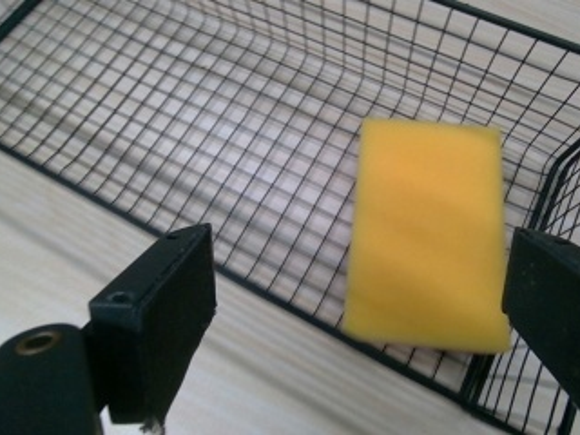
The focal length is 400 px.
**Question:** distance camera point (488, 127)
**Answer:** ~0.187 m.

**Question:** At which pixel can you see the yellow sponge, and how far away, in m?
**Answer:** (426, 236), 0.172 m

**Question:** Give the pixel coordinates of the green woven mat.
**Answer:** Not in this picture.

